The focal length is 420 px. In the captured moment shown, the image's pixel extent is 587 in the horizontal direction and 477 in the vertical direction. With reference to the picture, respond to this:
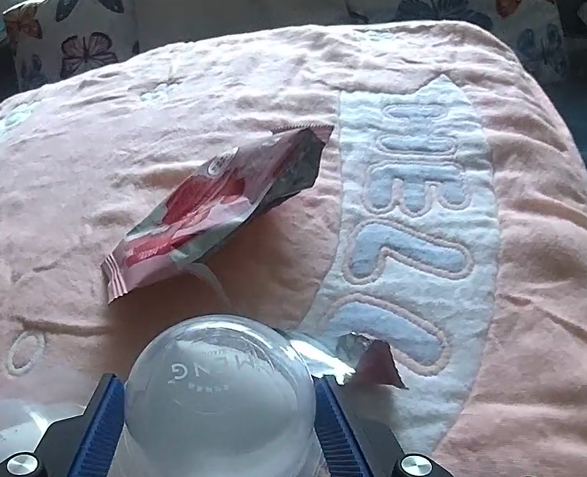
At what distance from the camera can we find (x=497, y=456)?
0.115 meters

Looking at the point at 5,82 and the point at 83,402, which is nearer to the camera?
the point at 83,402

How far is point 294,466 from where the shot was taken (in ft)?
0.368

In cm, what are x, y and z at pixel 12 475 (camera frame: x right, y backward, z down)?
(-5.3, -5.8, 4.6)

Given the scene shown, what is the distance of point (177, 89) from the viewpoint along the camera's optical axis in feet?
1.196

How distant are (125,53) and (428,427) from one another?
4.110 feet

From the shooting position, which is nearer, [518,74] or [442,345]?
[442,345]

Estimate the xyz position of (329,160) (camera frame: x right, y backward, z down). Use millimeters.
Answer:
(22, -244, -46)

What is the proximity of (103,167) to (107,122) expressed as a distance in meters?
0.087

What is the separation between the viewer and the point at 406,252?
186 millimetres

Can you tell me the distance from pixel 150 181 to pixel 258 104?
0.104m

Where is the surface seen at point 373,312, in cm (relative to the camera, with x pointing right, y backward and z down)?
(3.3, -16.7, 2.9)

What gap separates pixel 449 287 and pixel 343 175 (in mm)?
92

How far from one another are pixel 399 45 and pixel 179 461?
0.381 m

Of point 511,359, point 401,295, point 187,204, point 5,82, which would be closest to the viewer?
point 511,359

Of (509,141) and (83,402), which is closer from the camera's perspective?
(83,402)

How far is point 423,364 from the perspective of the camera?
0.480ft

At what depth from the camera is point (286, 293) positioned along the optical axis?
181 mm

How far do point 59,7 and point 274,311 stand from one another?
128.8 centimetres

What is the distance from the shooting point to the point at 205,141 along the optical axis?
28.1 centimetres

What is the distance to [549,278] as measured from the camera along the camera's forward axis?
0.159 meters

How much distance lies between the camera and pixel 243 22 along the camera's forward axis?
966mm

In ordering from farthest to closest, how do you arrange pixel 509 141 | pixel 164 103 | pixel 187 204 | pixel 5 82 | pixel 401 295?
pixel 5 82, pixel 164 103, pixel 509 141, pixel 187 204, pixel 401 295
